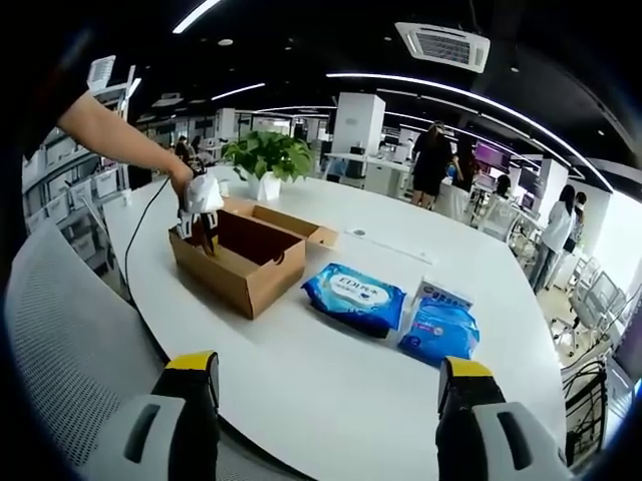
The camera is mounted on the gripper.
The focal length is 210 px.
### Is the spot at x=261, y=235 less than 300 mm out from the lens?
no

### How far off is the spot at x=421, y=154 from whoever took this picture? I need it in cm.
242.1 cm

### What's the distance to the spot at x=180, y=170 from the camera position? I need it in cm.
32.4 cm

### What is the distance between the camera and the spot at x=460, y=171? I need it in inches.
87.4 in

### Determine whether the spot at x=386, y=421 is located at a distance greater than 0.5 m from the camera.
no

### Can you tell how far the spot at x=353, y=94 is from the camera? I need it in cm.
426.8 cm

